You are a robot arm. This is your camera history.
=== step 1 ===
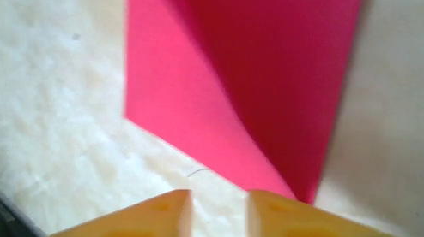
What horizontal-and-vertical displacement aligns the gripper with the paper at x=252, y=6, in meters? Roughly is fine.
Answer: right 0.01, then up 0.05
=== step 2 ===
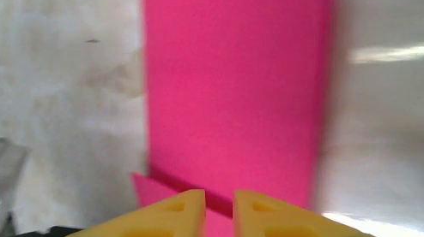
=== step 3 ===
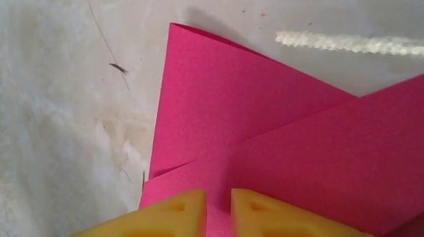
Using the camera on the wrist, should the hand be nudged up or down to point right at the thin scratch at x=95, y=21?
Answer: up
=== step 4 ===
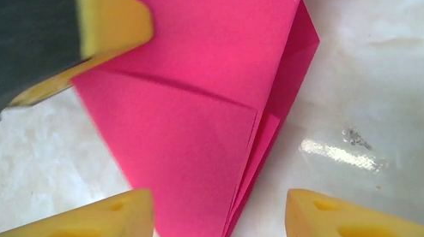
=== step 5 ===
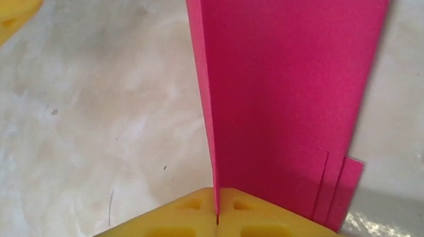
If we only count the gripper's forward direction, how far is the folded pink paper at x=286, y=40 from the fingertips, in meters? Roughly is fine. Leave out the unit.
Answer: 0.04
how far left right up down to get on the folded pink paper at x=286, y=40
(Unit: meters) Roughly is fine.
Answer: right 0.02, then up 0.03
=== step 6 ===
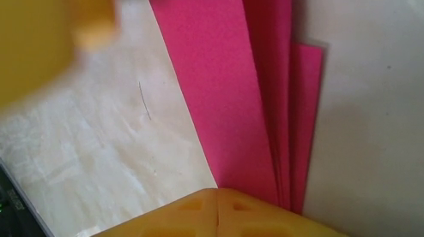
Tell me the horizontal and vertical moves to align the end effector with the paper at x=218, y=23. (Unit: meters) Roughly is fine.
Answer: left 0.00, then up 0.05
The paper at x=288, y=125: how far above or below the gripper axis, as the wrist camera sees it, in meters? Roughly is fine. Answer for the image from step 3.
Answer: up 0.03
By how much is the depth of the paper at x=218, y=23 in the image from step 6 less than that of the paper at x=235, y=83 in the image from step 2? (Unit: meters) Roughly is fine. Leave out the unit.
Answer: 0.07
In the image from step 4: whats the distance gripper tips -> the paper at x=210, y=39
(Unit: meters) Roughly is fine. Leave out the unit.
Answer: 0.07
